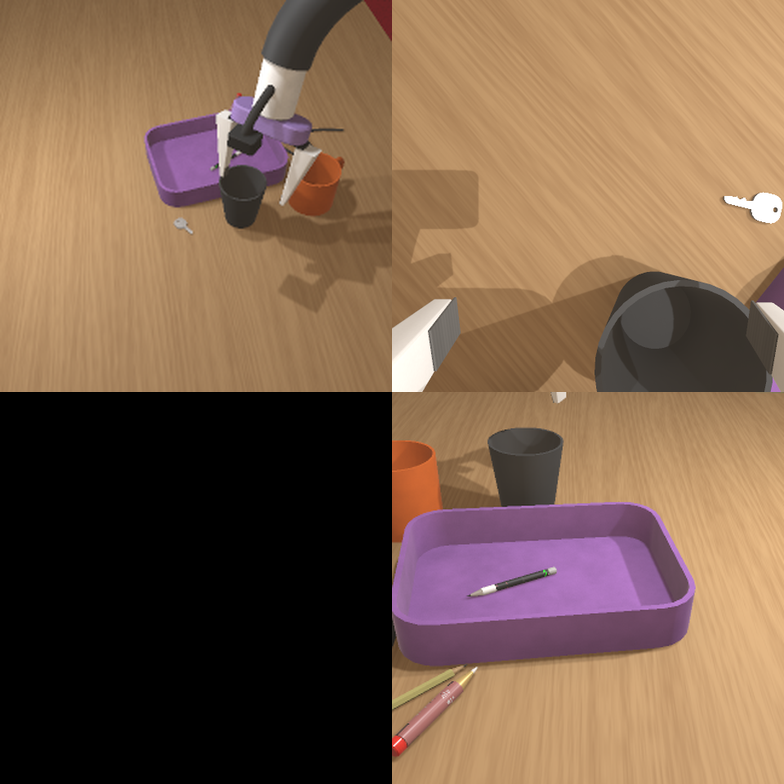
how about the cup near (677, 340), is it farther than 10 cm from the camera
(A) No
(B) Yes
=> (B)
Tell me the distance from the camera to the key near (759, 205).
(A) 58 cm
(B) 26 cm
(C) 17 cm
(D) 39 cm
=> (B)
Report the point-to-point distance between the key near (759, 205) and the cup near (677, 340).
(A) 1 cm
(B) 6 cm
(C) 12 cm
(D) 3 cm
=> (C)
